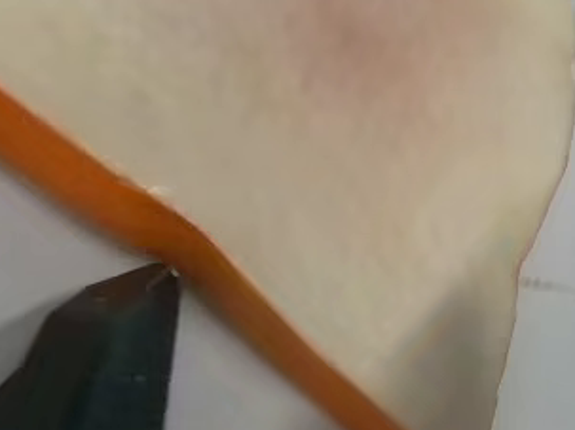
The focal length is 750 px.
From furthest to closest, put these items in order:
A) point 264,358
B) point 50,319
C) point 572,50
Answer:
point 572,50 > point 264,358 > point 50,319

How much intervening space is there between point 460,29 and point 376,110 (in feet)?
0.098

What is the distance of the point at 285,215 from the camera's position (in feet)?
0.317

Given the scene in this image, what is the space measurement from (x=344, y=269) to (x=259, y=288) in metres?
0.014

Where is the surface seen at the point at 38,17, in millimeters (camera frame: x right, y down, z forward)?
(-28, -22, 86)

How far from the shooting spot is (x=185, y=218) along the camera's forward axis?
0.088 metres

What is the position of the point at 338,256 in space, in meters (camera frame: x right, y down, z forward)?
(0.007, 0.006, 0.100)

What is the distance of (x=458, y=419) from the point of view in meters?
0.103

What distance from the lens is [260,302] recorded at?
93mm

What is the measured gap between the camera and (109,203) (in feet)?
0.297

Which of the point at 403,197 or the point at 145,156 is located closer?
the point at 145,156

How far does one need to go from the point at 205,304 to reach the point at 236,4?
0.041m

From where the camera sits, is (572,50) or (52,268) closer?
(52,268)

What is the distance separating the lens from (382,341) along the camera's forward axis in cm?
10.0

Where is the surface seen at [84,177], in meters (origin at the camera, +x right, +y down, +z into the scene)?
(-0.023, -0.004, 0.088)

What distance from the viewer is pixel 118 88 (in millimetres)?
89

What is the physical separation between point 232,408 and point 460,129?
5.8cm

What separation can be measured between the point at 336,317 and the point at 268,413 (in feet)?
0.055

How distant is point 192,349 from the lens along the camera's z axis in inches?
3.84

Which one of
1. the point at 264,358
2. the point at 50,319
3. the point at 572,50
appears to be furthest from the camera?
the point at 572,50

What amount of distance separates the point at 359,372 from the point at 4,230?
4.7cm

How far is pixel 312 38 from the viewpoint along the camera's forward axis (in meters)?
0.108
